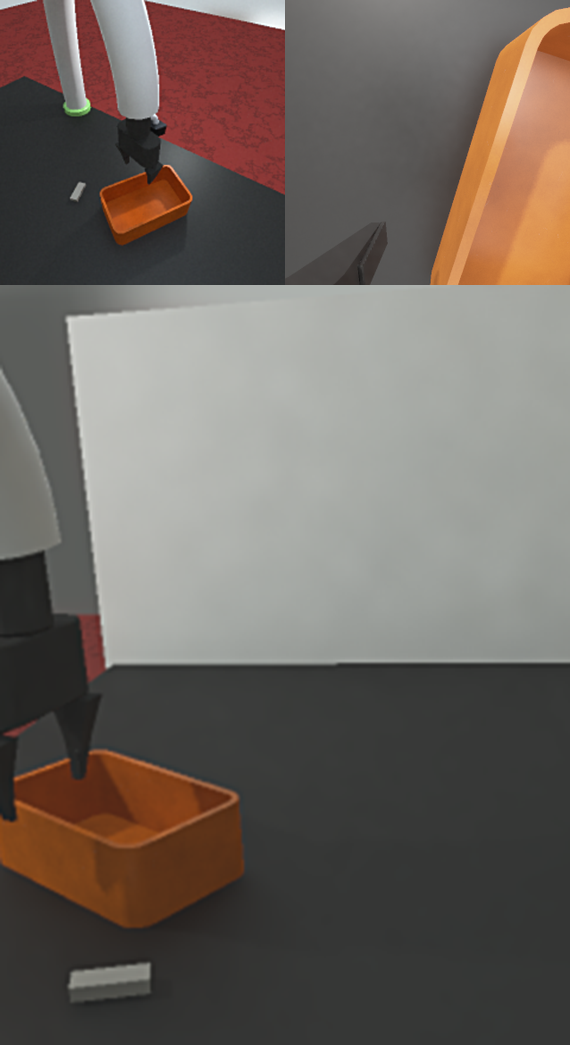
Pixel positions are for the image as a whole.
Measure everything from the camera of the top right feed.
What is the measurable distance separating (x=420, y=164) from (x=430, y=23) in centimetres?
8.4

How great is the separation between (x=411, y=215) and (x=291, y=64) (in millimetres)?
116

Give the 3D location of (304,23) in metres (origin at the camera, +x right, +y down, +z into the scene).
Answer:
(-0.067, -0.066, 0.155)

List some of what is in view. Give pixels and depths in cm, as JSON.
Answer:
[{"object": "bin", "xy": [567, 158], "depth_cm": 15.3}]

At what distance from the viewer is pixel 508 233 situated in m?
0.167

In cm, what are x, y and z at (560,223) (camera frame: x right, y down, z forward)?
(9.1, 5.6, 16.3)

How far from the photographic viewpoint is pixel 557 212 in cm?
16.1

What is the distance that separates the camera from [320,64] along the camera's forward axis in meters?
0.158

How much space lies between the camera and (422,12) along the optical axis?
147 mm

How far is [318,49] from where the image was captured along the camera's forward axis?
15.7 cm

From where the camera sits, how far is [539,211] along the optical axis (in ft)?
0.531

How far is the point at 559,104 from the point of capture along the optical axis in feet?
0.483

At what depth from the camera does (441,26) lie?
5.82 inches
